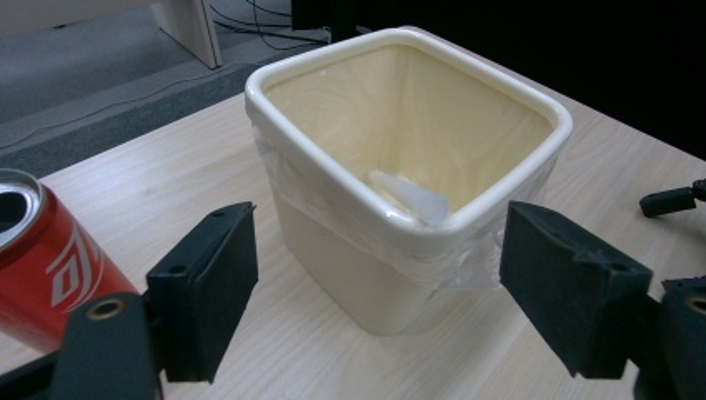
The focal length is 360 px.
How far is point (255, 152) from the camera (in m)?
0.394
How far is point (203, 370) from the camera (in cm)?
7.0
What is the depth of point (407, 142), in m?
0.342
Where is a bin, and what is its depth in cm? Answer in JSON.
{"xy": [385, 104], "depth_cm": 31.7}
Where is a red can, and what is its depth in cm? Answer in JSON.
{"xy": [60, 272], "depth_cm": 16.7}
